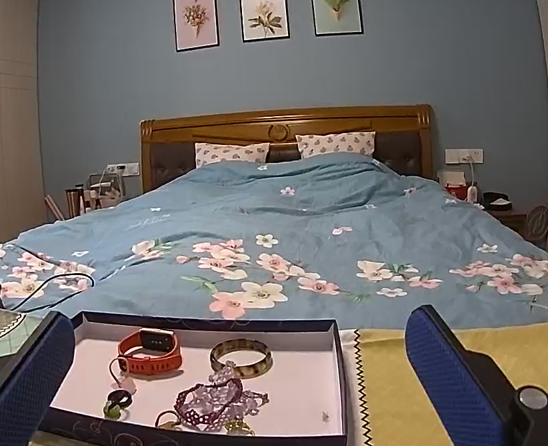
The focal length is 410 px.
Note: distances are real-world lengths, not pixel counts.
direct distance point [467, 169]–point [241, 383]:
2.40m.
depth of point [190, 16]:
2.41m.
point [237, 335] depth estimate:
0.43m.
point [216, 24] depth value:
2.40m.
point [467, 169] depth value:
2.34m.
estimated 3D distance, point [515, 55] to point [293, 31]:
1.45m.
